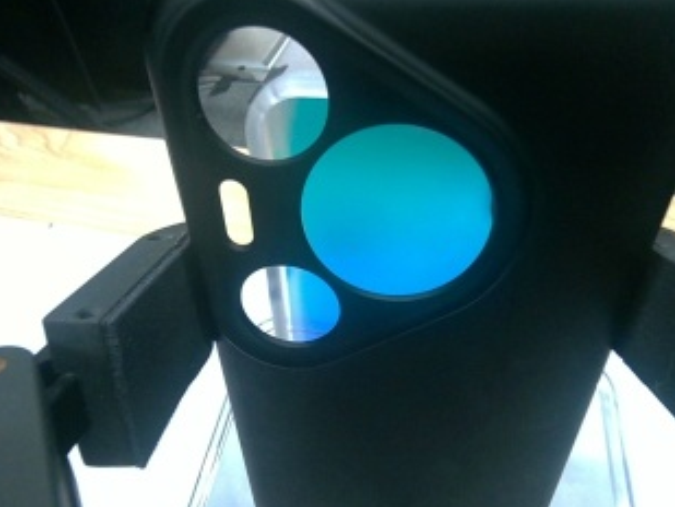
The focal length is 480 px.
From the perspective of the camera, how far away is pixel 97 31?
3.995ft

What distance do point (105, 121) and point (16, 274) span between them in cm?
131.2

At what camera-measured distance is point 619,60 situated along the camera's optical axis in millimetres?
60

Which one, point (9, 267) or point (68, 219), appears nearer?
point (9, 267)

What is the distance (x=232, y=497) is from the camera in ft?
0.583

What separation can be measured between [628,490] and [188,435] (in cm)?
16.7

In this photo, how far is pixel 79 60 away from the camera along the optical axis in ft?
4.077

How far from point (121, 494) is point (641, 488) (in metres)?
0.191

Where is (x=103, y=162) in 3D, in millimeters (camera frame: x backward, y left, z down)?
(-340, 161, -63)

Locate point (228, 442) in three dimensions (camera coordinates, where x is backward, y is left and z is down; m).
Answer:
(-0.191, 0.043, 0.075)

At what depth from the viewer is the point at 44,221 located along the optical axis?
1.006 ft

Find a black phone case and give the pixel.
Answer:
(433, 267)

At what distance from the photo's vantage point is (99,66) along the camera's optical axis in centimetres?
129.3

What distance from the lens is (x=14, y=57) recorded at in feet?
4.167

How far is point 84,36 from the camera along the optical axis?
121.4 cm

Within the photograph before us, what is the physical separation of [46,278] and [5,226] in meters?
0.054
